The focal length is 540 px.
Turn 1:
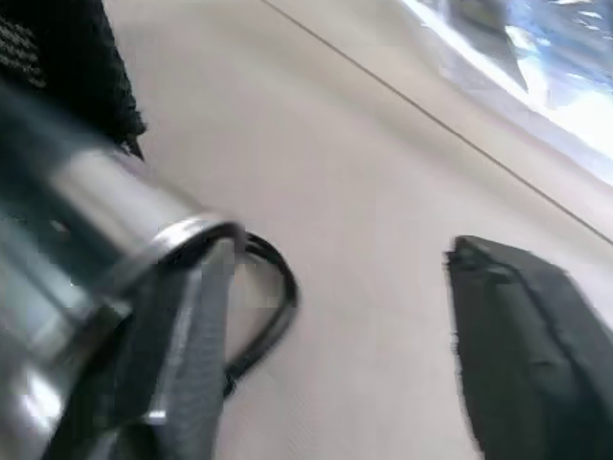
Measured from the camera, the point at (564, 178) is 185 mm away.
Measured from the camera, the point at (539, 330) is 68 mm away.
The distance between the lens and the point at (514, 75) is 204 mm.
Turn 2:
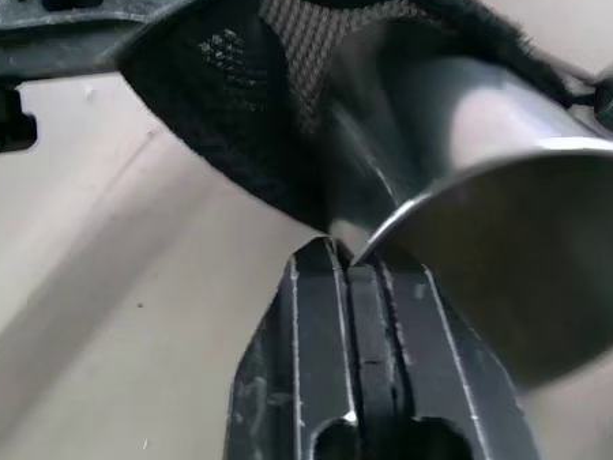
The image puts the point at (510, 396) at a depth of 64 mm.
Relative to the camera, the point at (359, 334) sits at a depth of 65 mm.
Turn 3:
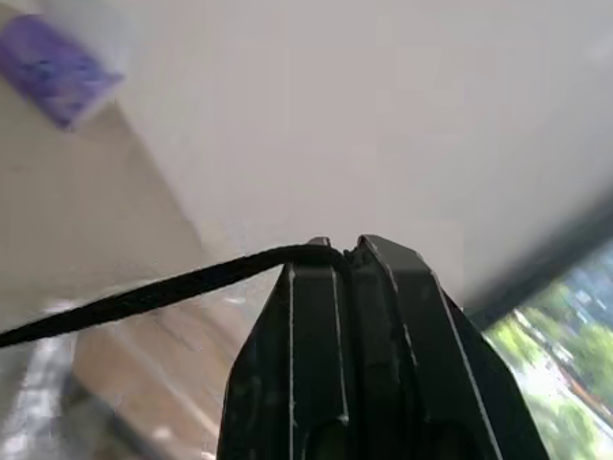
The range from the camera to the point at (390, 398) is 64 mm.
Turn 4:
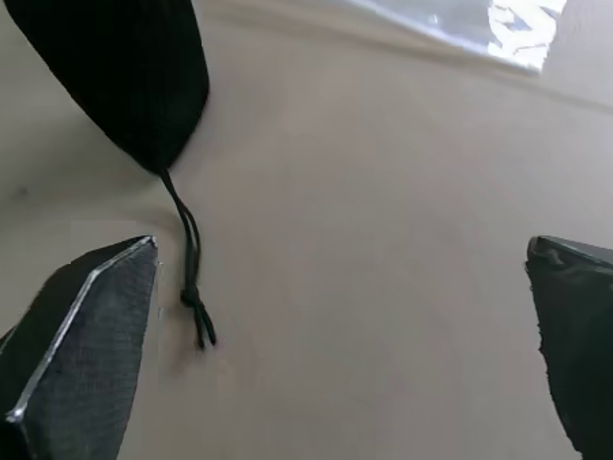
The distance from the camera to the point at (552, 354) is 93 mm.
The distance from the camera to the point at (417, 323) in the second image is 68 mm.
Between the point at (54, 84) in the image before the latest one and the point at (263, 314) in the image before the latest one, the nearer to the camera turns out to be the point at (263, 314) in the image before the latest one.
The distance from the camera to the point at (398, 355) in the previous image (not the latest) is 66 mm.
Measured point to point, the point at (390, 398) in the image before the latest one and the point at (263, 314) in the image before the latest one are 22 mm apart.
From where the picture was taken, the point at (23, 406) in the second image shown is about 211 mm away.
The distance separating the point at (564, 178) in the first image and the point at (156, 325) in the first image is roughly 163 mm.
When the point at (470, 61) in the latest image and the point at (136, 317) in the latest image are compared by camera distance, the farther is the point at (470, 61) in the latest image.
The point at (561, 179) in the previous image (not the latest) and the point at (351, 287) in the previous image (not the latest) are 899 mm apart.
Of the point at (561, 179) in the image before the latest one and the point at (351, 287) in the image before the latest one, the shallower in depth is the point at (351, 287) in the image before the latest one.
